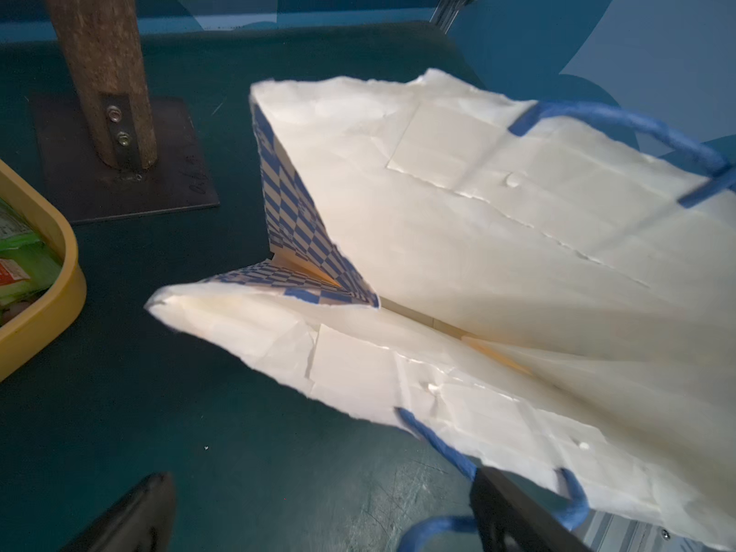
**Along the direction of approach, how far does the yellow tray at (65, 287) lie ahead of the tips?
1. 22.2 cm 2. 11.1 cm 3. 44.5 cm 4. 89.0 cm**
2

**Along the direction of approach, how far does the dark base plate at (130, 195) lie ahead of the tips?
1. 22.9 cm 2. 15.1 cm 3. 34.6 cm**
1

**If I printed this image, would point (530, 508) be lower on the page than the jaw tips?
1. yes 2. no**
1

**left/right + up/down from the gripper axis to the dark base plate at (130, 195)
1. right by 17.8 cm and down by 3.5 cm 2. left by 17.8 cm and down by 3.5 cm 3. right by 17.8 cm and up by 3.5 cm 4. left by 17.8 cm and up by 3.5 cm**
4

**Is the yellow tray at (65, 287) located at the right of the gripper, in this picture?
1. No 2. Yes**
1

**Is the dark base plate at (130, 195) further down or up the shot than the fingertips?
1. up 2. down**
1

